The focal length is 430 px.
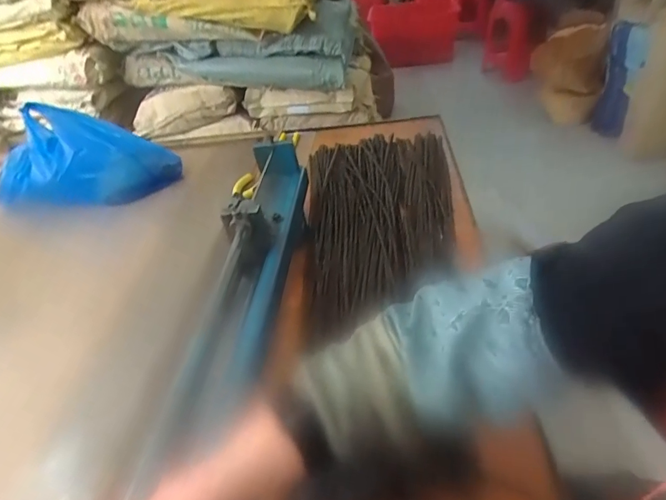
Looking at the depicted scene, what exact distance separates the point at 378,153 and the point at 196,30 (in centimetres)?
85.7

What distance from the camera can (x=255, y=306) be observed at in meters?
0.660

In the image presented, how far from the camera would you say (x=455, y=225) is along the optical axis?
70.4cm

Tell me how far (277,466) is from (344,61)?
153.8 centimetres

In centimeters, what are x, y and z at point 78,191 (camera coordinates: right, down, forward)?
(-52.8, -12.2, 94.6)

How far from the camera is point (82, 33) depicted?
150.1cm

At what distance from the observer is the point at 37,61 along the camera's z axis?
5.058 feet

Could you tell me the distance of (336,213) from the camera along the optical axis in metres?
0.817

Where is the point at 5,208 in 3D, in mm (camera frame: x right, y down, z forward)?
(-702, -90, 987)

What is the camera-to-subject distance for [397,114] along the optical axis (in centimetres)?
281.5

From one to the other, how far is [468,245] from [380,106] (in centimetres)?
220.8

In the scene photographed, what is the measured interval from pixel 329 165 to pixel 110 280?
633mm

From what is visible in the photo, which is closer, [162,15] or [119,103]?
[162,15]

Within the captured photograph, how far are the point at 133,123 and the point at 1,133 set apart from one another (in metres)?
0.477

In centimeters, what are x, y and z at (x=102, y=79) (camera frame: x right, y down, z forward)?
(-81.0, -60.2, 159.5)

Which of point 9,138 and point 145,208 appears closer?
point 145,208

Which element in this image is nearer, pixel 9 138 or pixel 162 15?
pixel 162 15

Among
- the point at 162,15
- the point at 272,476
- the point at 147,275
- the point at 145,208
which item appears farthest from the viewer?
the point at 162,15

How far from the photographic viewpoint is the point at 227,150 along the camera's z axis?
106.7cm

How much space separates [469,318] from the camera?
27.5 cm

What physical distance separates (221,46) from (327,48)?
386 mm

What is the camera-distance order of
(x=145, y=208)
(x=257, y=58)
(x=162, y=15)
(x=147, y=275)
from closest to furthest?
1. (x=145, y=208)
2. (x=147, y=275)
3. (x=162, y=15)
4. (x=257, y=58)

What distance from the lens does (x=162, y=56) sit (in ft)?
5.252
